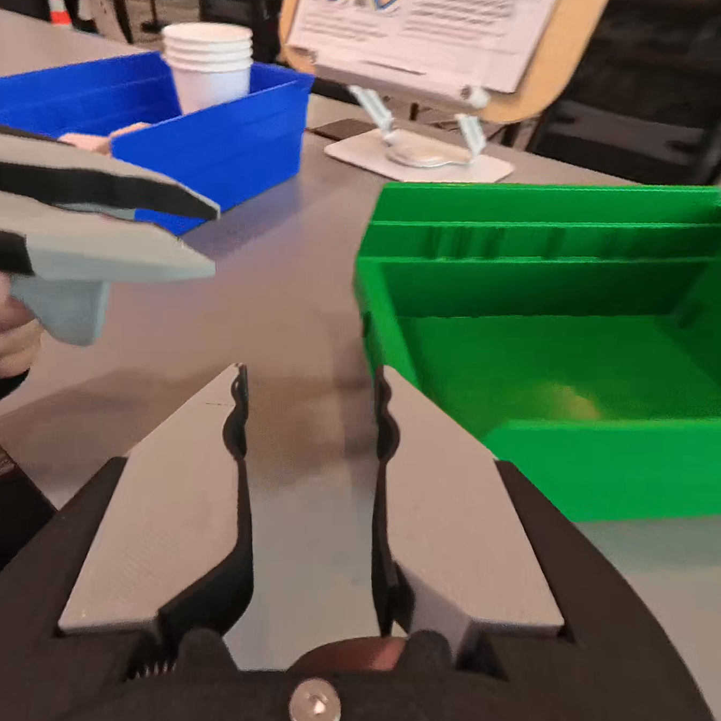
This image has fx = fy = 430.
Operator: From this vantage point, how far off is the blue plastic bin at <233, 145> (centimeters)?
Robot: 44.8
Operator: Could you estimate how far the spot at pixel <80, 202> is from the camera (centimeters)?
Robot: 18.8
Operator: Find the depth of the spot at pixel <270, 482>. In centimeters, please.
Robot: 23.7
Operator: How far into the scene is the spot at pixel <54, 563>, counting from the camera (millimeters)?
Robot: 61
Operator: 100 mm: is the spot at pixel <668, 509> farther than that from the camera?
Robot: Yes
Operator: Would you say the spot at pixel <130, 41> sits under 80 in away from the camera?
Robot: No
